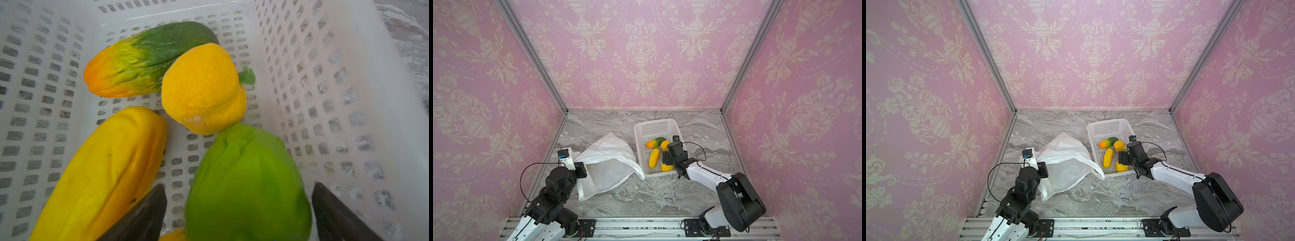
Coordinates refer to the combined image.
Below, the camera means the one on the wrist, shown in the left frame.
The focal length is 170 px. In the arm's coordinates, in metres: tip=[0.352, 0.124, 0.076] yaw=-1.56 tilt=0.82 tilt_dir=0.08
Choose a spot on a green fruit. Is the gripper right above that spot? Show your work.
Green fruit: at (248, 172)
Spot straight below the gripper: (235, 193)
Offset right in the image ≈ 0.007 m
Offset up in the image ≈ 0.011 m
Image right, in the arm's axes = (cos(yaw), sin(yaw)) = (cos(-1.56), sin(-1.56)) = (0.011, -1.000)
Image up, in the arm's axes = (-sin(yaw), cos(yaw)) = (1.000, 0.011)
Move = offset right · image right + offset up · image up = 0.007 · (0.011, -1.000) + 0.011 · (1.000, 0.011) = (0.011, -0.007) m
New position = tip + move = (0.352, 0.124) + (0.011, -0.007) = (0.363, 0.117) m
Length of the move = √(0.011² + (-0.007)²) = 0.013 m
Lined up (within 0.02 m)? 0.013 < 0.02, so yes
